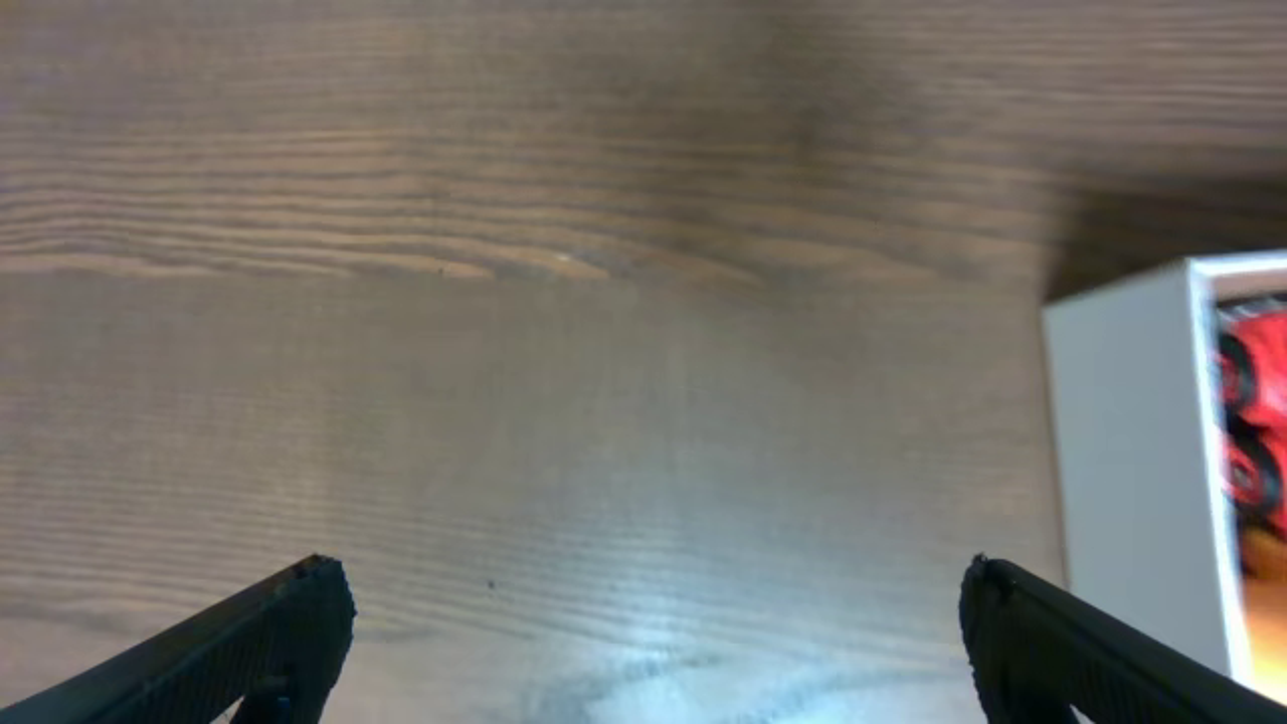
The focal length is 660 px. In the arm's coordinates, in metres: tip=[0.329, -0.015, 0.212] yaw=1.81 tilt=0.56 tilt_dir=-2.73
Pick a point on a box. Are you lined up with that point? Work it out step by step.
Box: pixel (1151, 539)
Spot straight below the gripper: (695, 475)
Gap right in the picture ≈ 0.165 m
Gap up in the picture ≈ -0.015 m
Picture right, in the arm's axes = (cos(yaw), sin(yaw)) = (cos(1.81), sin(1.81)) = (-0.237, 0.972)
Picture up, in the arm's axes = (-sin(yaw), cos(yaw)) = (-0.972, -0.237)
Move = gap right × picture right + gap up × picture up = 0.165 × (-0.237, 0.972) + (-0.015) × (-0.972, -0.237) = (-0.025, 0.164) m
New position = tip + move = (0.329, -0.015) + (-0.025, 0.164) = (0.304, 0.149) m
Length of the move = √((-0.025)² + 0.164²) = 0.166 m
Lined up (within 0.02 m)? 0.166 ≥ 0.02, so no
